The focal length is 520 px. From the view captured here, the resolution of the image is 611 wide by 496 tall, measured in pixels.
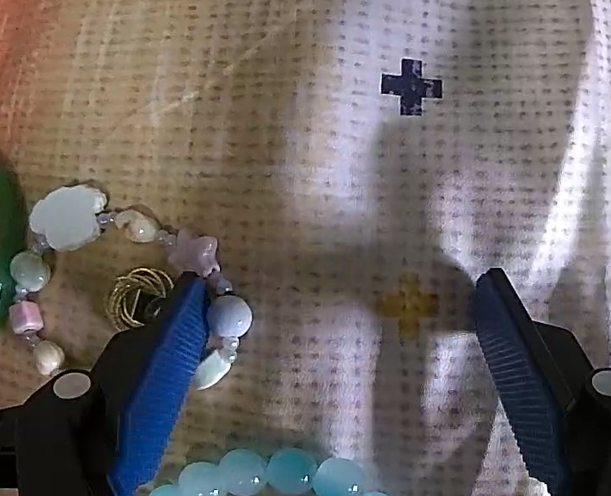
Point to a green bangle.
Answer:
(5, 235)

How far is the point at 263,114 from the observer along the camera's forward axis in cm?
12.8

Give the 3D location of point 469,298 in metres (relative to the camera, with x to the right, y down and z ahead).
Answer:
(0.037, 0.012, 0.115)

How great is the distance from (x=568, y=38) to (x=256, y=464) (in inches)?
5.30

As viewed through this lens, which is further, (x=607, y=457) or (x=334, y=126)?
(x=334, y=126)

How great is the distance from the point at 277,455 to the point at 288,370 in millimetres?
20

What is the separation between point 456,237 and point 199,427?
0.245 ft

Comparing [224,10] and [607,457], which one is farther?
[224,10]

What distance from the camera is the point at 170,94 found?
13.3cm

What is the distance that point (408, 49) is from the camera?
127 mm

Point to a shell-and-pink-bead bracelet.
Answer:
(64, 216)

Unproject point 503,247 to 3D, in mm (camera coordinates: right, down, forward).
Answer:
(46, 1, 116)

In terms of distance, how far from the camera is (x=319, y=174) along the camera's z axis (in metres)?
0.124

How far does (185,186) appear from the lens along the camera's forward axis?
5.04 inches

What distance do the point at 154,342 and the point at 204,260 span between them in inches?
1.27

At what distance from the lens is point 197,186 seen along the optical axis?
0.128 metres

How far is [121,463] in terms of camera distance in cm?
7.2

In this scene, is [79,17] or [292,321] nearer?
[292,321]

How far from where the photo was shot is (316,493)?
111 millimetres
